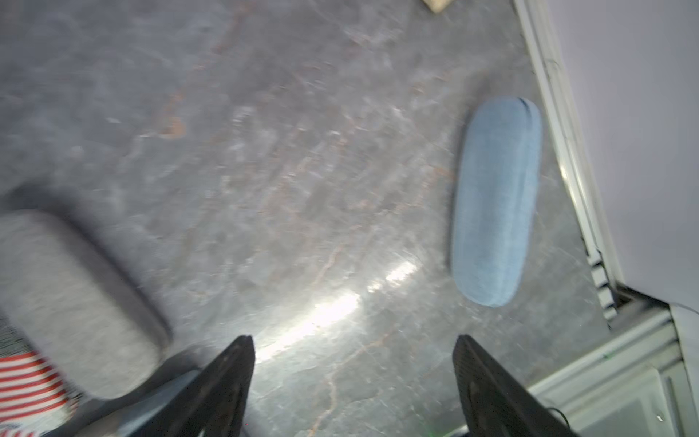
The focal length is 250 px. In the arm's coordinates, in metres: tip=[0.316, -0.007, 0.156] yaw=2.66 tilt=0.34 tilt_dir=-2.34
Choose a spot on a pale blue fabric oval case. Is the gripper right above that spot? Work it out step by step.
Pale blue fabric oval case: pixel (498, 172)
Spot straight below the gripper: (337, 246)
Offset right in the picture ≈ 0.125 m
Offset up in the picture ≈ 0.068 m
Picture right, in the arm's axes = (cos(yaw), sin(yaw)) = (cos(2.66), sin(2.66)) = (-0.886, 0.463)
Picture up, in the arm's axes = (-sin(yaw), cos(yaw)) = (-0.463, -0.886)
Move = offset right * picture right + offset up * picture up = 0.125 * (-0.886, 0.463) + 0.068 * (-0.463, -0.886) = (-0.142, -0.002) m
Goal = tip + move = (0.316, -0.007) + (-0.142, -0.002) = (0.174, -0.009) m
Length of the move = sqrt((-0.142)^2 + (-0.002)^2) = 0.142 m
Lined up (within 0.02 m)? 0.142 >= 0.02, so no
